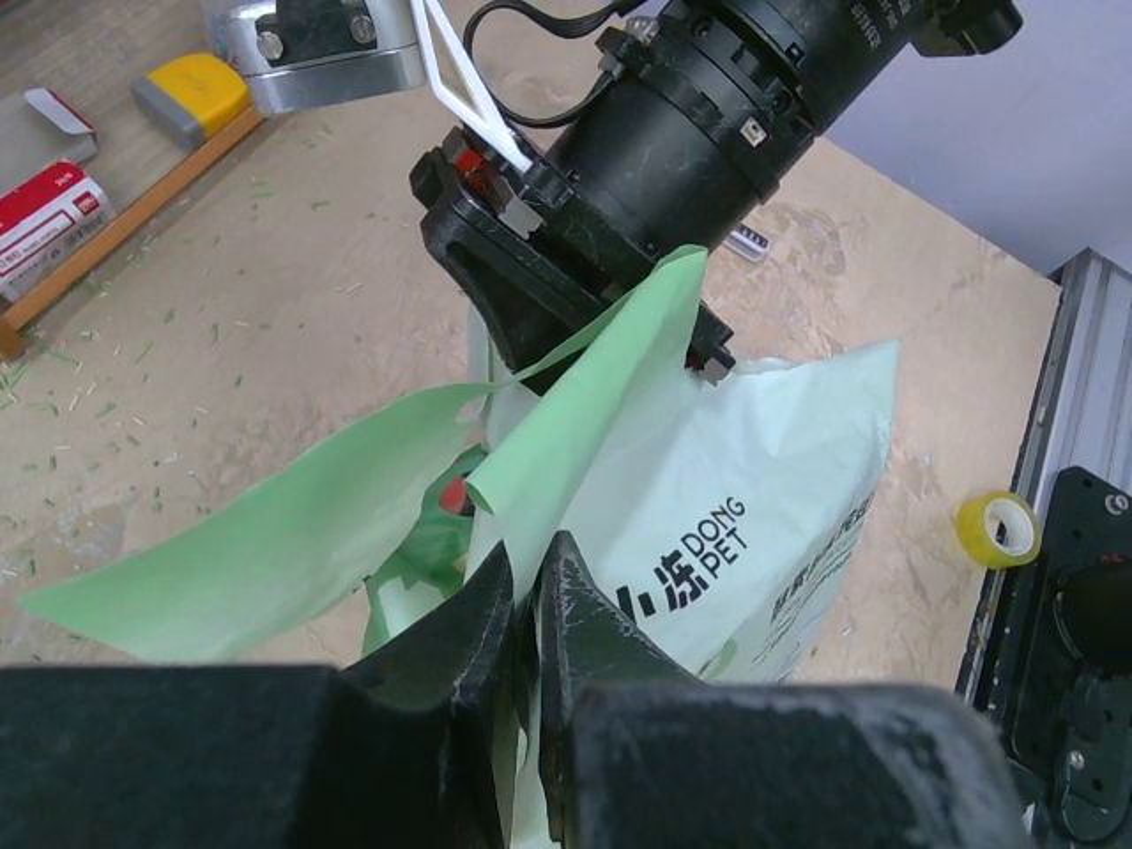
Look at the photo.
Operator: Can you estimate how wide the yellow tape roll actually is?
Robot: About 51mm across.
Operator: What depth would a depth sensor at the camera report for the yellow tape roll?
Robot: Around 435mm.
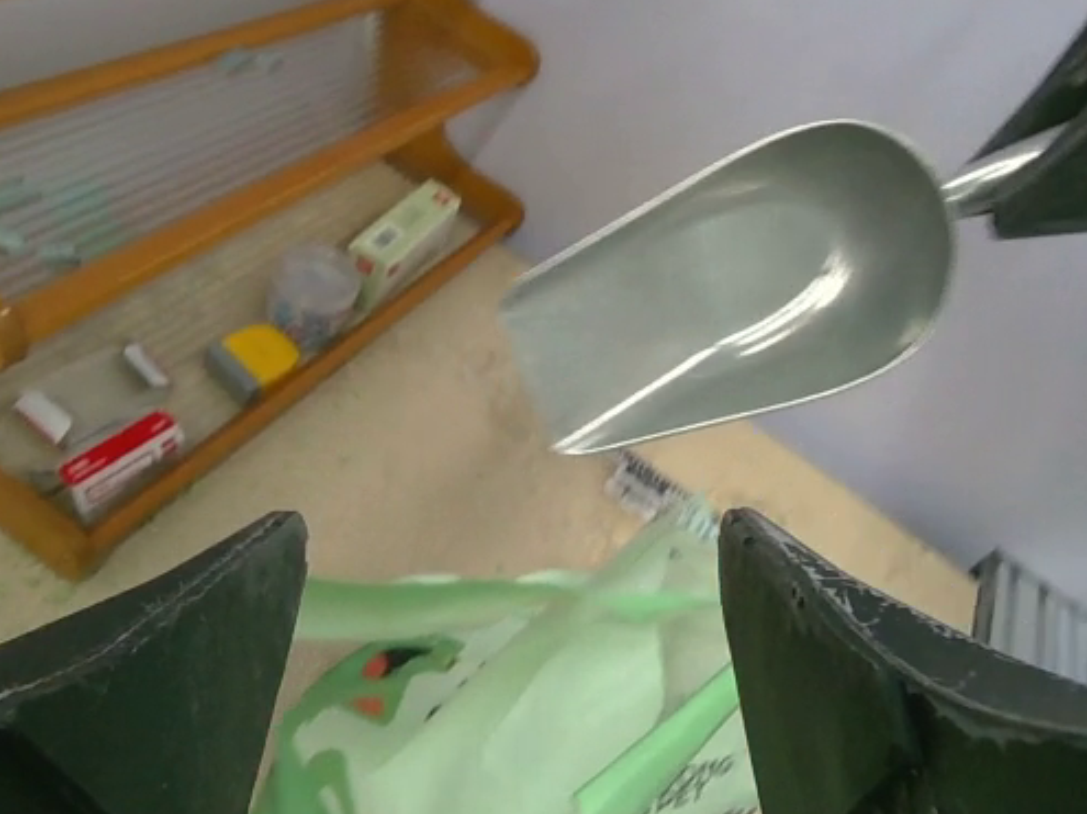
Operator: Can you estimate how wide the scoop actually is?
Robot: About 78mm across.
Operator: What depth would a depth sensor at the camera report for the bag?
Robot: Around 254mm.
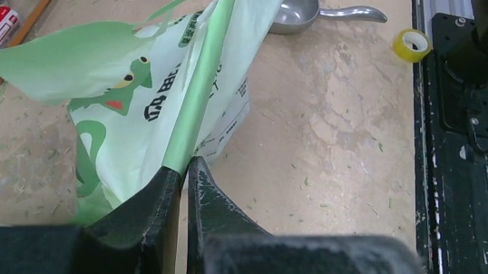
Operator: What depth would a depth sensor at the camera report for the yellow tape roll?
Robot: Around 509mm.
